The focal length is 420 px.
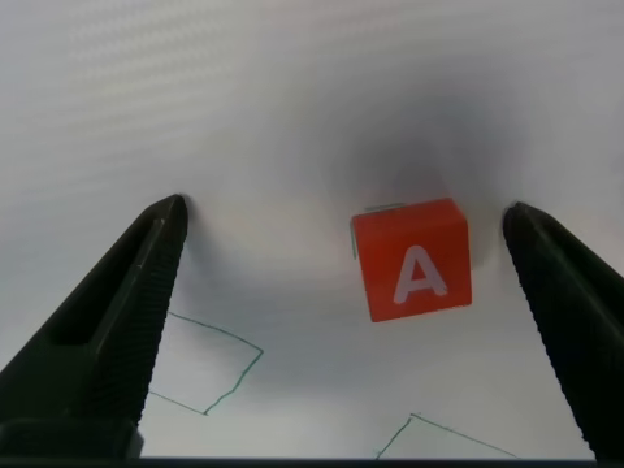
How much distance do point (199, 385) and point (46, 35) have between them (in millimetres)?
116

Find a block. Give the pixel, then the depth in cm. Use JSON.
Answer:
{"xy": [414, 260], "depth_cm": 11.0}

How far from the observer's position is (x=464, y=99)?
0.349 feet

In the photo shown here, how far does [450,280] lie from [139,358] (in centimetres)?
7.9

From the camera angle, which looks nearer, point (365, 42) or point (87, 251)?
point (365, 42)

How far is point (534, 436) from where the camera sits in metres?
0.166

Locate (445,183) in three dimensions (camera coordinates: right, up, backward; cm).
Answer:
(3.7, 1.4, -11.7)

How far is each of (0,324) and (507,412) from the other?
0.183 metres

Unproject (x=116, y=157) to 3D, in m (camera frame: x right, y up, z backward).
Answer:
(-0.052, 0.020, -0.112)

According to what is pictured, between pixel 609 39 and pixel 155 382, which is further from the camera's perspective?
pixel 155 382

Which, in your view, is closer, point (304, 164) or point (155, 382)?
point (304, 164)

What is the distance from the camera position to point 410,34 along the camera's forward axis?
9.9 centimetres

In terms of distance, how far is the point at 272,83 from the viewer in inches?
4.09

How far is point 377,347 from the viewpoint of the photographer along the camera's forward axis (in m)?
0.144

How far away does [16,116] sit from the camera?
0.348 feet

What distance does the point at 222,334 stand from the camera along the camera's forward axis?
14.0 centimetres

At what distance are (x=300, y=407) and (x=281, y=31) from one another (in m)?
0.126

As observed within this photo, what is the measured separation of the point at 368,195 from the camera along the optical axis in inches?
4.64
